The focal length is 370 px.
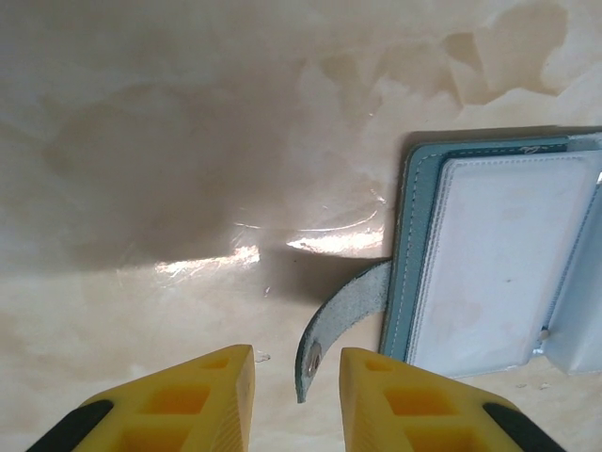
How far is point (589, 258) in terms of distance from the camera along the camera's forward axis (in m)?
0.14

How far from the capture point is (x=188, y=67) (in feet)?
0.30

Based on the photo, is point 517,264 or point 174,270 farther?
point 517,264

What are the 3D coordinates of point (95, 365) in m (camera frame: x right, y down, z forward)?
(-0.067, 0.046, 0.123)

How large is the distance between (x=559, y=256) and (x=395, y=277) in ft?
0.22

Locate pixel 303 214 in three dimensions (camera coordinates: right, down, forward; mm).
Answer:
(3, -5, 116)

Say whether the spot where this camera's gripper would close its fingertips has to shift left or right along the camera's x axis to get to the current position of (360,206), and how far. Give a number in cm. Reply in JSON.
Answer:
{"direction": "right", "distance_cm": 2.0}

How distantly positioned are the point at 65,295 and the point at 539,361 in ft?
0.68

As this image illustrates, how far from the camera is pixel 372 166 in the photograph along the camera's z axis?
11.4cm

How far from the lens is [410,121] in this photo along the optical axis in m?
0.11

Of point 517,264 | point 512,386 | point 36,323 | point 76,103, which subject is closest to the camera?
point 76,103

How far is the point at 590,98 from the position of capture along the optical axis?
0.12m

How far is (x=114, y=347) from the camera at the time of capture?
0.400 feet

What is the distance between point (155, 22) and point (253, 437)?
0.15 meters

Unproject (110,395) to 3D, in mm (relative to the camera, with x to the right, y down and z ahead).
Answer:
(-33, 30, 66)

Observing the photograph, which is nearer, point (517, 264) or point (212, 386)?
point (212, 386)

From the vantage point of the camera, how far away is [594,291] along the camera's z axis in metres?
0.15

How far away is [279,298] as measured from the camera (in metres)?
0.13

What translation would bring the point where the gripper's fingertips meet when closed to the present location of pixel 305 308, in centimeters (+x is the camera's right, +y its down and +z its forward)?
(0.3, -0.6, 3.9)

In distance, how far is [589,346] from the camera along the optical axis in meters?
0.16

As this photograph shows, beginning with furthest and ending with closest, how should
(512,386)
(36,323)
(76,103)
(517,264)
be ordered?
(512,386)
(517,264)
(36,323)
(76,103)

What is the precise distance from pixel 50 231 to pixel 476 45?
131 mm

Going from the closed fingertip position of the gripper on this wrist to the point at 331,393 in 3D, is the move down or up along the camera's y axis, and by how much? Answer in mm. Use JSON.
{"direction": "down", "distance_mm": 35}

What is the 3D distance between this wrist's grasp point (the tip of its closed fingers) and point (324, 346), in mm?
44

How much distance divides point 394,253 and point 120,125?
9.3 cm

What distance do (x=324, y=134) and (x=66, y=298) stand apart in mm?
91

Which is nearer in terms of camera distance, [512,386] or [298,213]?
[298,213]
